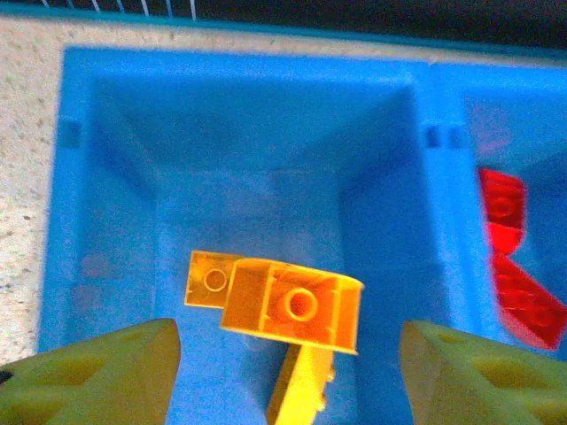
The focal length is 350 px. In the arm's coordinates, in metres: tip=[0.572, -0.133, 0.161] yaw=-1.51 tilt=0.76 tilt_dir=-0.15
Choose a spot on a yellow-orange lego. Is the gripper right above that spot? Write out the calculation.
Yellow-orange lego: at (282, 301)
Spot straight below the gripper: (266, 327)
Error right in the image ≈ 0.007 m
Error up in the image ≈ 0.011 m
Image right, in the arm's axes = (cos(yaw), sin(yaw)) = (cos(-1.51), sin(-1.51)) = (0.061, -0.998)
Image up, in the arm's axes = (-sin(yaw), cos(yaw)) = (0.998, 0.061)
Move = error right × image right + error up × image up = 0.007 × (0.061, -0.998) + 0.011 × (0.998, 0.061) = (0.011, -0.006) m
Target = tip + move = (0.572, -0.133) + (0.011, -0.006) = (0.583, -0.139) m
Distance to move = √(0.011² + (-0.006)²) = 0.013 m
Lined up (within 0.02 m)? 0.013 < 0.02, so yes
